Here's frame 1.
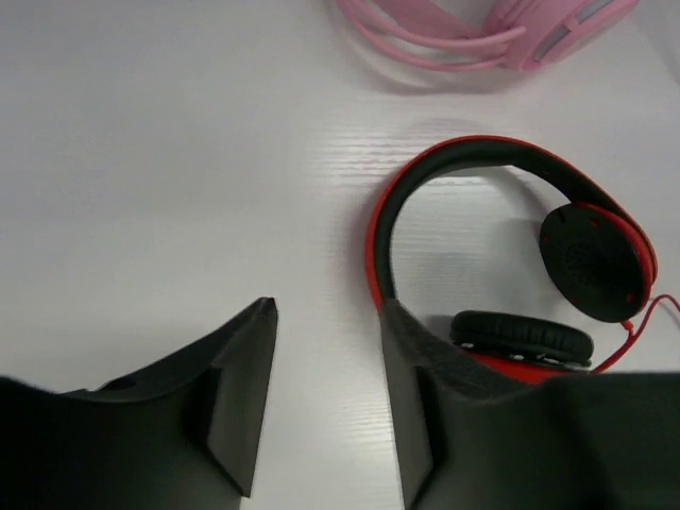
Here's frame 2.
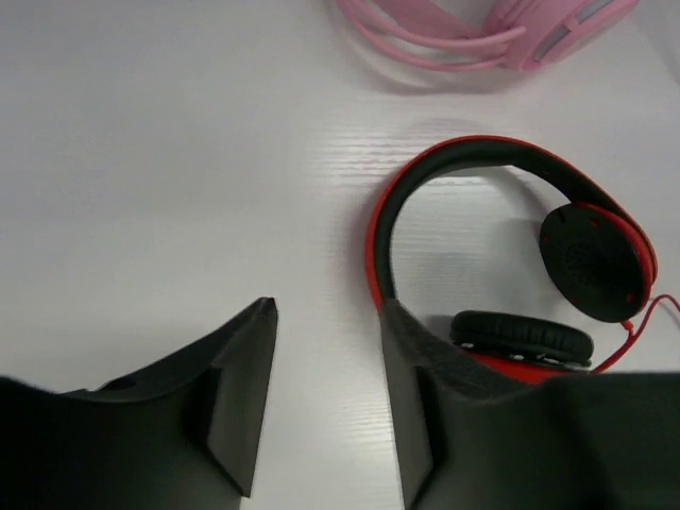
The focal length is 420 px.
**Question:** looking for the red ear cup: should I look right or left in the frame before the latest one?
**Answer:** Right.

